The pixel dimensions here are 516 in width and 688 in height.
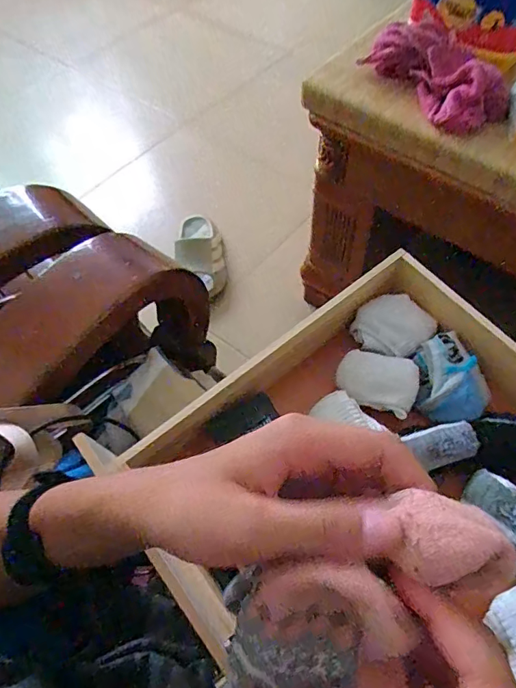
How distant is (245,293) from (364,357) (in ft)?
3.468

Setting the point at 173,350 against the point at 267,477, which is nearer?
the point at 267,477

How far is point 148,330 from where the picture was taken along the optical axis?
73.3 centimetres

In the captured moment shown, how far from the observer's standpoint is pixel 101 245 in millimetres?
621

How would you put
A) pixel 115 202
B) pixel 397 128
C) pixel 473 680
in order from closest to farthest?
pixel 473 680
pixel 397 128
pixel 115 202

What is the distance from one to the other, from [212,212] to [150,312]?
3.420 feet

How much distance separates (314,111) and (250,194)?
32.48 inches

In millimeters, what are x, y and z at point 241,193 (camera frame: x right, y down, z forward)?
(-54, -527, 1692)

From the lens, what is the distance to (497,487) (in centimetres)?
41.5

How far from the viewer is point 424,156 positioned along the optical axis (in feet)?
2.530

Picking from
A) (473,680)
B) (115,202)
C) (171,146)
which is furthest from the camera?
(171,146)

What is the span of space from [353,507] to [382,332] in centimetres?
36.0

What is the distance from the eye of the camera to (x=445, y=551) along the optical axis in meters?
0.180

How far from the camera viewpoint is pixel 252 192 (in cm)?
168.8

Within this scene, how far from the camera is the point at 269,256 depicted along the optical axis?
1535 millimetres

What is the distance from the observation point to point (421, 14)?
0.783 m

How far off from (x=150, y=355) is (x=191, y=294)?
0.099 m

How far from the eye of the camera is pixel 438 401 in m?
0.473

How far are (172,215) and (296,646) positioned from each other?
1602 mm

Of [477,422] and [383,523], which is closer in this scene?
[383,523]

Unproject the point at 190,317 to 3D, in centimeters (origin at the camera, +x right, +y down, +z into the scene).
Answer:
(-9.3, -3.5, 66.0)

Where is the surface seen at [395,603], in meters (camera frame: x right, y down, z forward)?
(0.058, 0.110, 0.187)
